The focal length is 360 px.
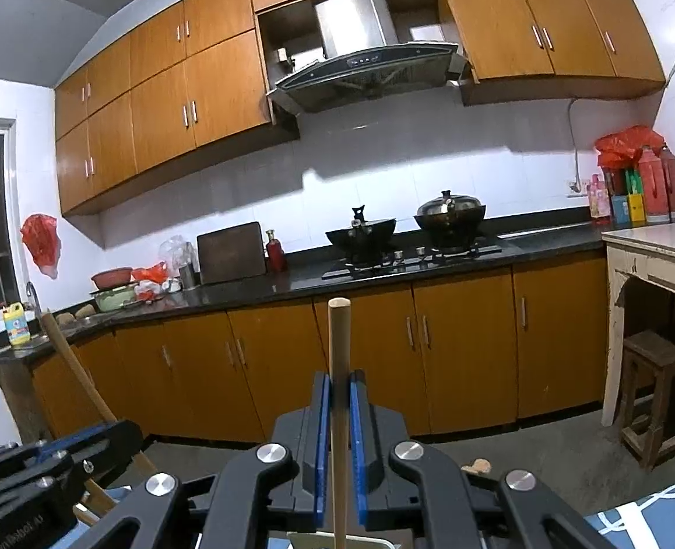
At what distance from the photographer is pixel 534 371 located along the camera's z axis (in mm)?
1239

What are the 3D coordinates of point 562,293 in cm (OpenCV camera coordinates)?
(84.4, 6.1, 115.9)

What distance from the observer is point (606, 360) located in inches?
45.49

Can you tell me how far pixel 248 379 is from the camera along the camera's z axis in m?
1.494

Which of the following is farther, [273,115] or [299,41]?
[299,41]

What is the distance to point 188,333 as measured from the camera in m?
1.516

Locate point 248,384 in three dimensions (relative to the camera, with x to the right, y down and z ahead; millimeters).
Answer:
(-395, 479, 1500)

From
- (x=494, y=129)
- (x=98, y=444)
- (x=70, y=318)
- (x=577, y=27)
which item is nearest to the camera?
(x=98, y=444)

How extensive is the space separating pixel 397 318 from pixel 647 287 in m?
1.050

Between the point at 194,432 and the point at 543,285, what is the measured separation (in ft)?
5.797

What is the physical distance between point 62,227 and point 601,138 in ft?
10.938

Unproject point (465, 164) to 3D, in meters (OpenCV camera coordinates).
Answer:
(0.645, -0.560, 1.687)

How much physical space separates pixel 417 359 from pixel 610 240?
867 millimetres

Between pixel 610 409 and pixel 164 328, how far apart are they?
2.010 meters

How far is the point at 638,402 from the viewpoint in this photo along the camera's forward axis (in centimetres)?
108.5

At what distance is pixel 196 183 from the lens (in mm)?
2018

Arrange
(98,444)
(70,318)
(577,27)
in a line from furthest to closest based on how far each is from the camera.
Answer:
(70,318) > (577,27) > (98,444)

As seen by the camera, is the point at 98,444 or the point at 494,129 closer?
the point at 98,444

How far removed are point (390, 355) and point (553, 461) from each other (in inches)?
30.77

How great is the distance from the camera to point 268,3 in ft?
4.522

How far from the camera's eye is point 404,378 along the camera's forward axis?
1353mm

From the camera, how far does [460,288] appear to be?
4.094ft

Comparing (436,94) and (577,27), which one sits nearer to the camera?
(577,27)
